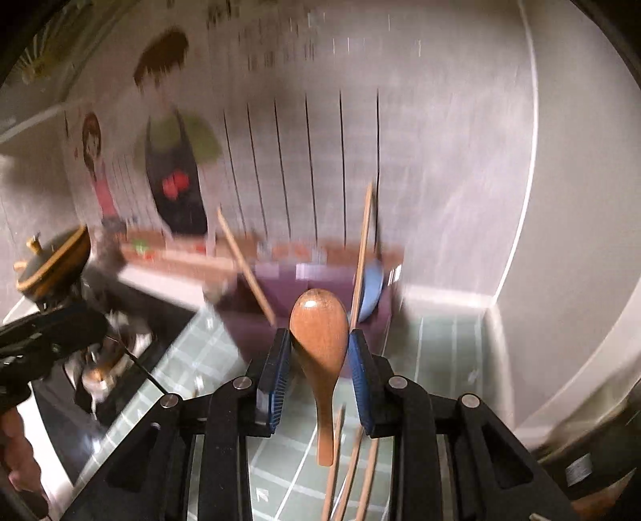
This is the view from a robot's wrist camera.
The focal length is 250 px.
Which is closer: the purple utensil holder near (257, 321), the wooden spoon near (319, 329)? The wooden spoon.
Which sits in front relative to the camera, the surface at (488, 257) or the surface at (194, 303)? The surface at (488, 257).
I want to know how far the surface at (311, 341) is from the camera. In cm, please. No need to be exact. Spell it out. Twelve centimetres.
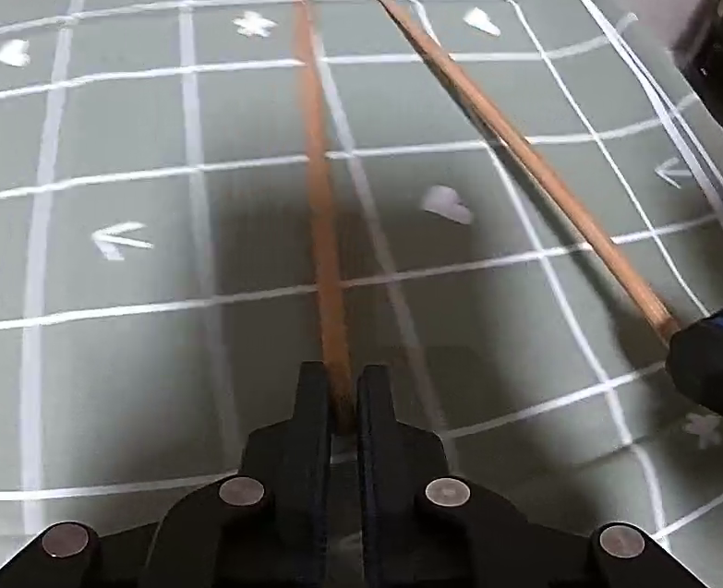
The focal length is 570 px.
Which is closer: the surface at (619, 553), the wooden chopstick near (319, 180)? The surface at (619, 553).
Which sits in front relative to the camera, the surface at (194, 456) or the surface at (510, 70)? The surface at (194, 456).
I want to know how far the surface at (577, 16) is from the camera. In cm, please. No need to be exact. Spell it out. Twenty-three centimetres.
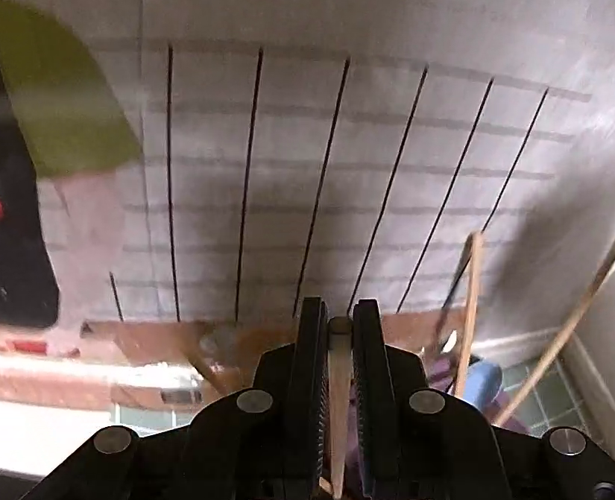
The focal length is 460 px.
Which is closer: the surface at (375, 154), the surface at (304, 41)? The surface at (304, 41).
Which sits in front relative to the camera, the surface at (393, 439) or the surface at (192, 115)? The surface at (393, 439).
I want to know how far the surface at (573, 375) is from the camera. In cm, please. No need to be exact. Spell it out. Forty-one centimetres.
